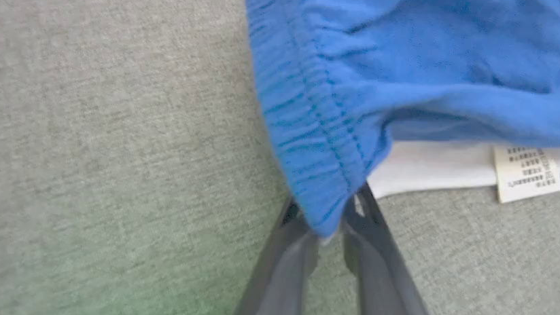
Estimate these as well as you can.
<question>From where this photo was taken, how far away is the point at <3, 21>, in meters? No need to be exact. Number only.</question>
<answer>0.12</answer>
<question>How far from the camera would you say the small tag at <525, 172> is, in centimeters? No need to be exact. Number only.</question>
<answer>14</answer>
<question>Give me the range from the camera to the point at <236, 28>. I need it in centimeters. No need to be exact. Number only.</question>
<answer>14</answer>
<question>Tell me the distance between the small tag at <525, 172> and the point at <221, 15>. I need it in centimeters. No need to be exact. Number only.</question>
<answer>15</answer>
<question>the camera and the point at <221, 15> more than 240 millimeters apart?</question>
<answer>No.</answer>
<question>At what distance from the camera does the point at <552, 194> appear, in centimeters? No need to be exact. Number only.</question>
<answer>14</answer>
